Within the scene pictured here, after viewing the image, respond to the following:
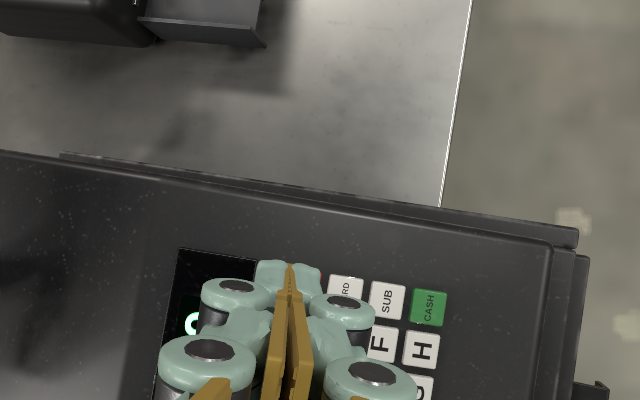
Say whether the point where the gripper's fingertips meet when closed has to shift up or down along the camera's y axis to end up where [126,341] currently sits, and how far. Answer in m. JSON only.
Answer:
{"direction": "down", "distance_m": 0.033}

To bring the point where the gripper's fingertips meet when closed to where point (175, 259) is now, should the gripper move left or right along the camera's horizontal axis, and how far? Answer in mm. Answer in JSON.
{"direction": "left", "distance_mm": 65}

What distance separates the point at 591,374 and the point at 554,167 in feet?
1.531

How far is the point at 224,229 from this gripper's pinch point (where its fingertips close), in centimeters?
11.2

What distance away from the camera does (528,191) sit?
1247mm

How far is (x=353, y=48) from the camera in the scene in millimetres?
485

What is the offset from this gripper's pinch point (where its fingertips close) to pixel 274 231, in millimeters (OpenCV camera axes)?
(-12, -26, 104)

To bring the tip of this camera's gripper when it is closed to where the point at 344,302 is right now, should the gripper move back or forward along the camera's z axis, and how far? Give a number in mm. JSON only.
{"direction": "back", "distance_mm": 25}

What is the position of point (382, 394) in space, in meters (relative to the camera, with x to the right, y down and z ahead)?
(0.013, 0.040, 0.112)

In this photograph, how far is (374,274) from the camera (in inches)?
11.92

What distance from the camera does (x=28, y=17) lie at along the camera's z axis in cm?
48.0

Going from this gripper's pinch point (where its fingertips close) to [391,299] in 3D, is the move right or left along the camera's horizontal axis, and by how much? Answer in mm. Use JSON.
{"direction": "right", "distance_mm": 53}

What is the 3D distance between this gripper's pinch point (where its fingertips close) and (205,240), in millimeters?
114

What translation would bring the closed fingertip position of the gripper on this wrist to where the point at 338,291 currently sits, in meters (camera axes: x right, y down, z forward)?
(0.024, 0.007, 0.102)

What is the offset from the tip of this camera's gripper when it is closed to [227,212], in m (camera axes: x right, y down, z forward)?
(-0.038, -0.036, 0.102)

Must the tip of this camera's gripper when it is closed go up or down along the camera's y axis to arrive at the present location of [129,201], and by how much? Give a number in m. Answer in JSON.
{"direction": "up", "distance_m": 0.042}

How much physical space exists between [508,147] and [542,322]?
1.023 m

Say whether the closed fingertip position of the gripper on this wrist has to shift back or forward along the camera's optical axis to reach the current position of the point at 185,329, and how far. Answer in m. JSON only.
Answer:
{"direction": "forward", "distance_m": 0.096}

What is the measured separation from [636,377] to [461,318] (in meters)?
1.098

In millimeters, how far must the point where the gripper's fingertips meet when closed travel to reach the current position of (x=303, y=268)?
21
